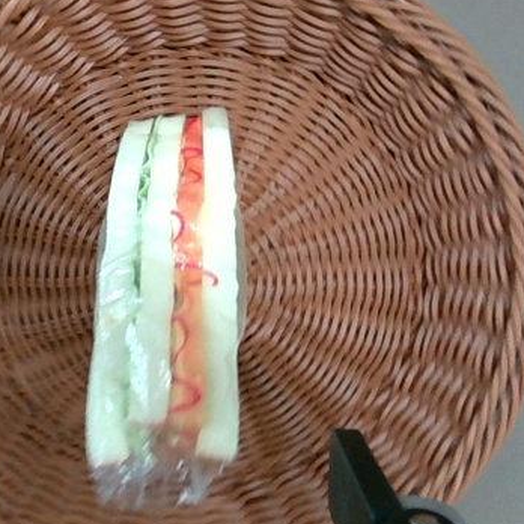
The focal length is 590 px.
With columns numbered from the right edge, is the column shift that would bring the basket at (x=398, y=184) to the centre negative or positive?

Positive.

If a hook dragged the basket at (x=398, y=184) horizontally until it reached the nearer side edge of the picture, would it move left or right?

Right.

